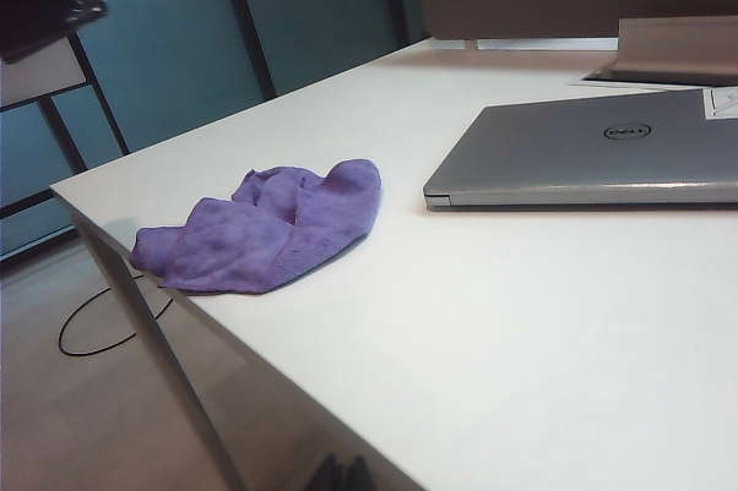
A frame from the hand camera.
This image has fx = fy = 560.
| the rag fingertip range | 16 inches |
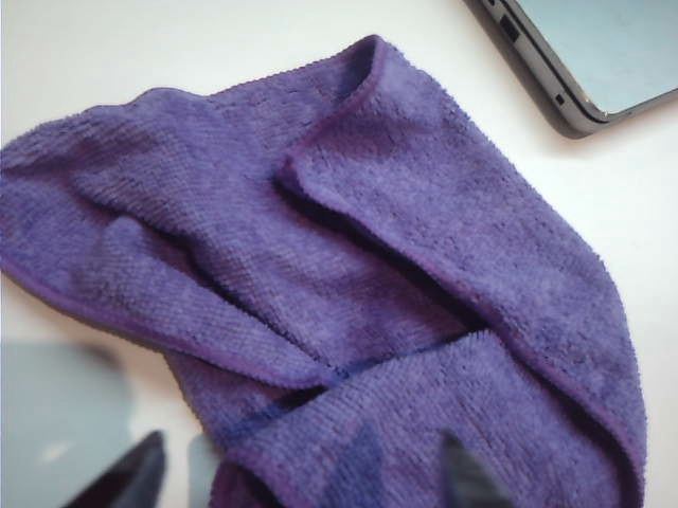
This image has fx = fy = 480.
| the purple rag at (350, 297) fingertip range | 3 inches |
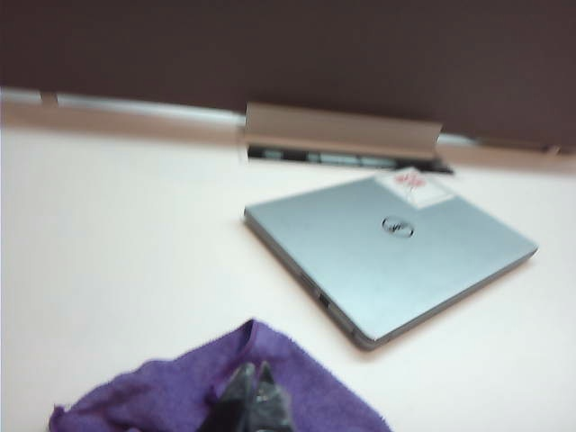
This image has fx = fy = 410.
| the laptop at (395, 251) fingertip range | 16 inches |
